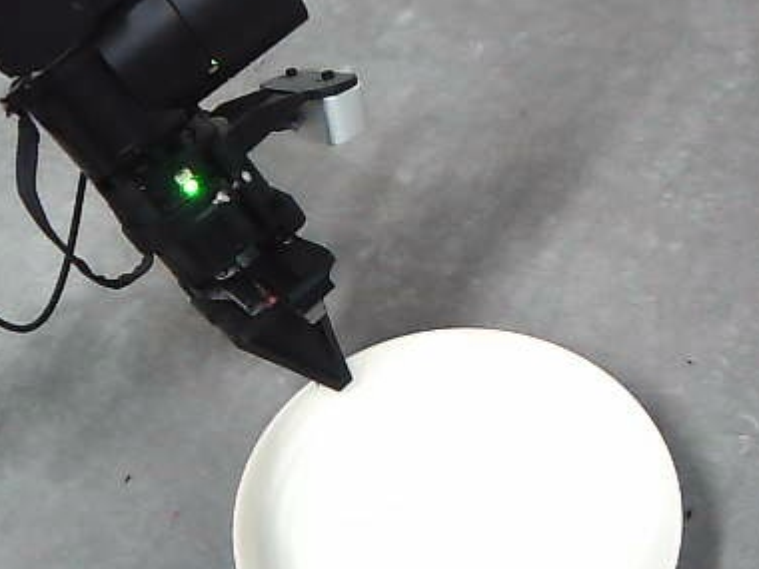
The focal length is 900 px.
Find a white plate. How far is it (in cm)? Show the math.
Pixel: (456, 524)
Endpoints: (234, 526), (680, 526)
Apparent size = 680 - 234 = 446 px
True size ≈ 20.9 cm
Depth = focal length * true size / apparent size = 900 * 20.9 / 446 = 42.2 cm
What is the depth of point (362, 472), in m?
0.46
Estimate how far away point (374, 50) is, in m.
0.69
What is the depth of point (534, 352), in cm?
46.0
